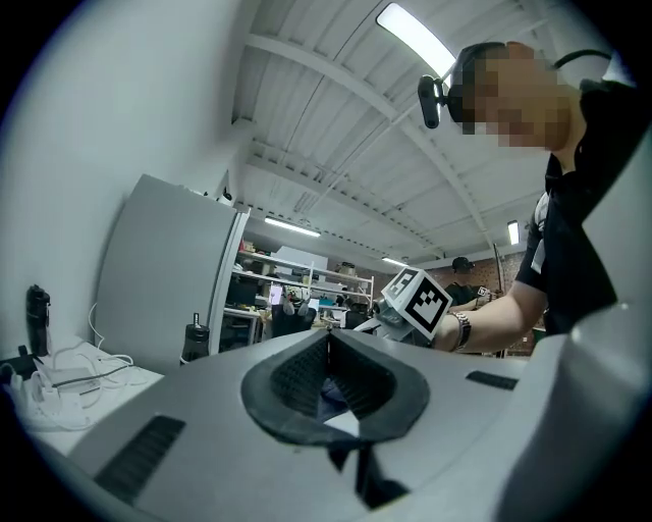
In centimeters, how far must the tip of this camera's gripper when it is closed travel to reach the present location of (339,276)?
380.3

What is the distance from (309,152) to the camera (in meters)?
1.808

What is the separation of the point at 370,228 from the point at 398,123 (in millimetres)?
2537

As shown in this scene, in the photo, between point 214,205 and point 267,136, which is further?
point 267,136

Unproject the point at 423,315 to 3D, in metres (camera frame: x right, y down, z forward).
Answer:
(0.115, 0.072, 0.158)

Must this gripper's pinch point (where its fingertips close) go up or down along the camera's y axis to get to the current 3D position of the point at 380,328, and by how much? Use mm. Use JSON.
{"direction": "down", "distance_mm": 55}

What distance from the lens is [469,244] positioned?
3221 mm

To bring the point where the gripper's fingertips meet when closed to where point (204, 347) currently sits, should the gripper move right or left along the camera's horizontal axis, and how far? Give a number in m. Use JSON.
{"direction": "left", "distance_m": 0.358}

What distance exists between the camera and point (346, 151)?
1.729m

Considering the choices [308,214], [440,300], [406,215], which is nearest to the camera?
[440,300]

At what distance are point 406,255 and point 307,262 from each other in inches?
121.11

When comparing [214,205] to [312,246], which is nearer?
[214,205]

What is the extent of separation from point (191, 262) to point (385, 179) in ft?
7.864

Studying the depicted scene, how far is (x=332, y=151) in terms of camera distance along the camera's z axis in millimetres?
1754

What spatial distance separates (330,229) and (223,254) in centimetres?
339.9

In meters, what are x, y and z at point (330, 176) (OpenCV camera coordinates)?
(0.061, -1.190, 2.191)

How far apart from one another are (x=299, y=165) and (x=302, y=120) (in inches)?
27.39

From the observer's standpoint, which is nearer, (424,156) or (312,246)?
(424,156)

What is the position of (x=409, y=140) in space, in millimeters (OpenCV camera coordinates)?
(939, -1311, 1388)

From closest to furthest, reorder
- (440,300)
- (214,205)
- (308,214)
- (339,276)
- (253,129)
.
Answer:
(440,300) → (214,205) → (253,129) → (308,214) → (339,276)

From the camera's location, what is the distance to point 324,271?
11.910ft

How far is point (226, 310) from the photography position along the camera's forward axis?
216.9cm

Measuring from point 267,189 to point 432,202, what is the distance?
2.951 m

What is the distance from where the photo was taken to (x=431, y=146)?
4.071ft

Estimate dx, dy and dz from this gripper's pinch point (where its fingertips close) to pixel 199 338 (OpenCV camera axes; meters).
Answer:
(-0.361, 0.180, 0.213)

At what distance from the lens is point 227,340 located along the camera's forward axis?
1.623 meters

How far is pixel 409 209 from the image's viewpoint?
2.594 m
